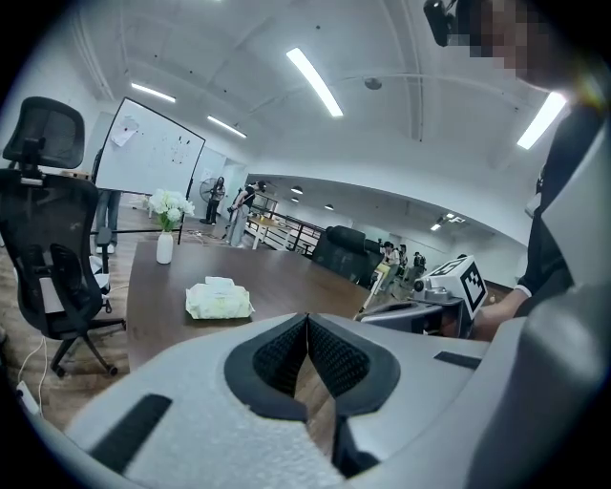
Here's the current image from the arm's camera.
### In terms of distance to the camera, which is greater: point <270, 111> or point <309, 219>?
Point <309, 219>.

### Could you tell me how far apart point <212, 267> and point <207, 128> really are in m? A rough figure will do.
Around 5.6 metres.

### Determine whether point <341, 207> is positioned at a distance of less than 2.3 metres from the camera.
No.

